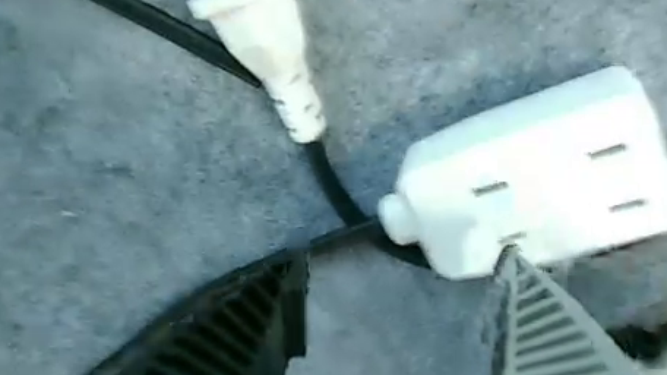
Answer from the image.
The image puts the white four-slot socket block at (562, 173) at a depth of 14.7 cm.
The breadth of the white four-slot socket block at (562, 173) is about 3.9 cm.
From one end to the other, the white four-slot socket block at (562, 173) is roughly 6.5 cm.
